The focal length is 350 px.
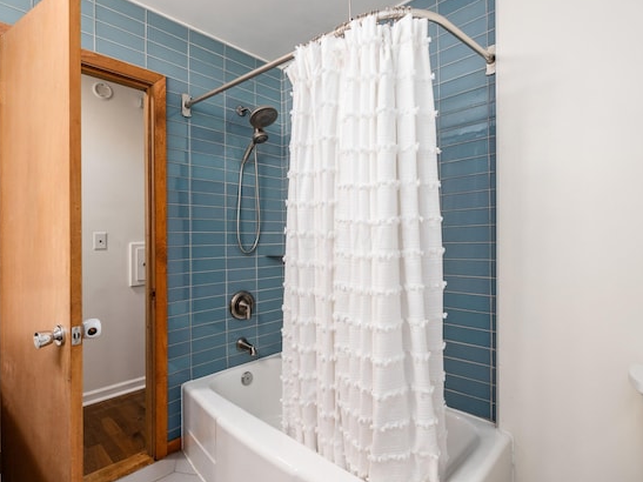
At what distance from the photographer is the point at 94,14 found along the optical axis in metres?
1.67

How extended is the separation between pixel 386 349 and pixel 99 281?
2.42m

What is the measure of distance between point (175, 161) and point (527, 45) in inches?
69.1

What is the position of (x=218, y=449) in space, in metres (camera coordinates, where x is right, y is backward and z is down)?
(-0.45, -1.57, 0.92)

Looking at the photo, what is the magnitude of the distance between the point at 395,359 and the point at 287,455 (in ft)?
1.85

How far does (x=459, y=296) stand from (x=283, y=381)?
0.88 meters

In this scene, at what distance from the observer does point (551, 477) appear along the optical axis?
128 centimetres

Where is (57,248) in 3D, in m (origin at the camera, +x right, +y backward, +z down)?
(-0.75, -1.02, 0.02)

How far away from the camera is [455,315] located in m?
1.63

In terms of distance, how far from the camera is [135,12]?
1789 mm

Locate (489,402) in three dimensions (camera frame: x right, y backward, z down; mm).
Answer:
(749, -1522, 717)

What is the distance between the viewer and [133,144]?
2738 mm

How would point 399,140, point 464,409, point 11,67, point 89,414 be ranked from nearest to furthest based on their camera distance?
point 399,140
point 11,67
point 464,409
point 89,414

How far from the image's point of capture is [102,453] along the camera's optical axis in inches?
79.3

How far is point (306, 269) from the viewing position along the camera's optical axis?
1274mm

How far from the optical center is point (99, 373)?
265 cm

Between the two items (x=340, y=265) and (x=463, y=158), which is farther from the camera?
(x=463, y=158)

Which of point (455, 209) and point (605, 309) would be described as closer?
point (605, 309)

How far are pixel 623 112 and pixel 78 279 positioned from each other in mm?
1765

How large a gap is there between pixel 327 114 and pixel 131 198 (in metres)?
2.14

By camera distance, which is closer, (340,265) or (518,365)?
(340,265)

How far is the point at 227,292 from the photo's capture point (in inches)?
85.2

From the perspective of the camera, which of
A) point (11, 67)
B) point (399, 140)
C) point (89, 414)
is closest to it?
point (399, 140)
